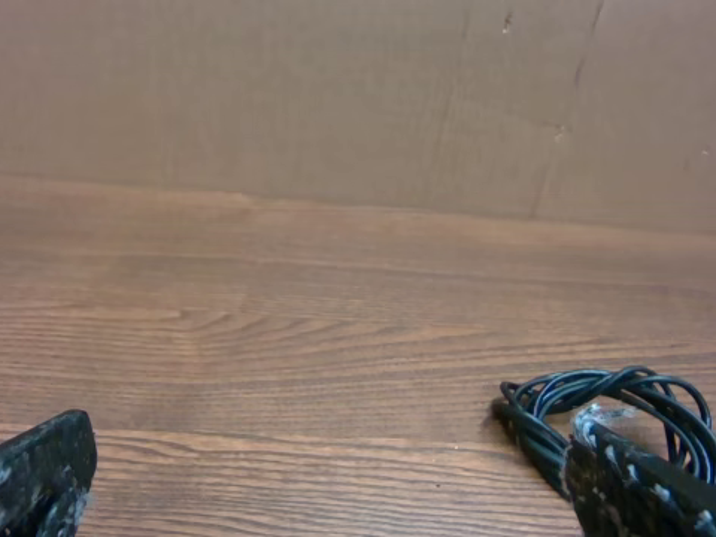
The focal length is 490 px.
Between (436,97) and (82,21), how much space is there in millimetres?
396

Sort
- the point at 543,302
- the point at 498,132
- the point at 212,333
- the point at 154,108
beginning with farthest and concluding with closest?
the point at 498,132
the point at 154,108
the point at 543,302
the point at 212,333

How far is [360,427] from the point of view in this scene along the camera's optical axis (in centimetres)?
31.0

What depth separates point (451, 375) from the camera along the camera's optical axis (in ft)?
1.199

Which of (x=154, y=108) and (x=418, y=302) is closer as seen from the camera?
(x=418, y=302)

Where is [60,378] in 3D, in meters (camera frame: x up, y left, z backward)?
(-0.072, 0.196, -0.309)

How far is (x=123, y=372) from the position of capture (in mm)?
322

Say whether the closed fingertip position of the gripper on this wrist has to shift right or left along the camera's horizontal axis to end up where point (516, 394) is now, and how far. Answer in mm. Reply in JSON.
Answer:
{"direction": "right", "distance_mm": 109}

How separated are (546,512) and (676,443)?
0.097 meters

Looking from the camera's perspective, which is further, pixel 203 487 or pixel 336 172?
pixel 336 172

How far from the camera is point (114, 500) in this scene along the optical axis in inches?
9.66

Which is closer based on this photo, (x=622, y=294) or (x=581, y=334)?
(x=581, y=334)

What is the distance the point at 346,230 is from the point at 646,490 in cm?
48.6

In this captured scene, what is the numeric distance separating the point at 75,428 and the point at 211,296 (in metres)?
0.333

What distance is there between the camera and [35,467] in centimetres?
7.4

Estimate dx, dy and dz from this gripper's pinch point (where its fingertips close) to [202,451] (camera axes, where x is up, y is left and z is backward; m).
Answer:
(-0.073, 0.086, -0.183)

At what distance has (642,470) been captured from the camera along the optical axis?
0.248 ft

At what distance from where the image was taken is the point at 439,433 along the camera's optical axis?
1.034ft

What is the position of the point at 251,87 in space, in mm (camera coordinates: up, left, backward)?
(207, 122, -547)

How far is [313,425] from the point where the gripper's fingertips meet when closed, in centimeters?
22.2

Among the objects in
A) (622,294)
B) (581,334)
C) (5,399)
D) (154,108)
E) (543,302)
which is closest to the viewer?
(5,399)

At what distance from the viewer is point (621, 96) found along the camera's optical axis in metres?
0.585

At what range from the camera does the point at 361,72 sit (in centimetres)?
54.9

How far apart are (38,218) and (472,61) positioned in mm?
500

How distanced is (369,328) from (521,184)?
1.125 feet

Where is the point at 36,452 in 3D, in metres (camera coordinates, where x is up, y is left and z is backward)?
(-0.029, 0.051, -0.074)

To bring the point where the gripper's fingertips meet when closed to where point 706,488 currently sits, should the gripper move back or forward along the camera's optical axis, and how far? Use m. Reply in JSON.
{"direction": "back", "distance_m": 0.026}
